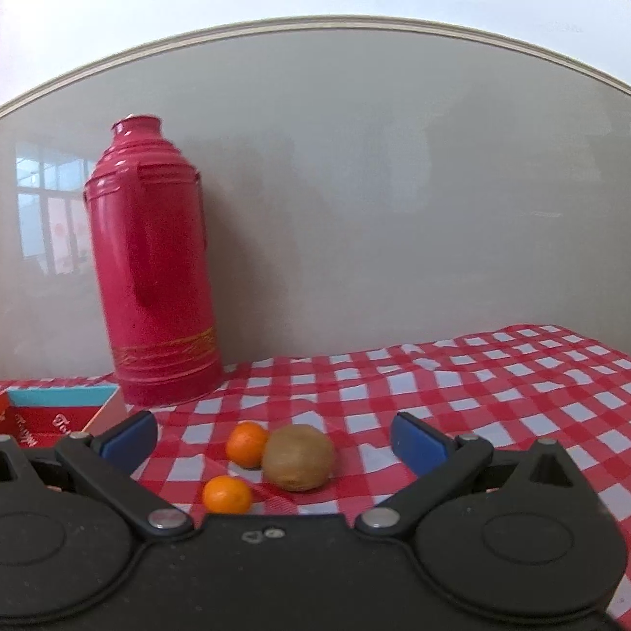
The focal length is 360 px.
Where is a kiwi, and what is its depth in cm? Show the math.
Position in the image: (299, 456)
Opposite edges: (262, 458), (334, 458)
Span in pixels = 334 - 262 = 72 px
Actual span ≈ 5.2 cm
Depth = focal length × actual span / span in pixels = 360 × 5.2 / 72 = 26.0 cm
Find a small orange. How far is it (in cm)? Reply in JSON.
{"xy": [226, 493], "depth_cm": 21.6}
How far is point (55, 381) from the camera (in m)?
0.517
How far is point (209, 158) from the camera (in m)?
0.485
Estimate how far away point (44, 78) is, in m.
0.451
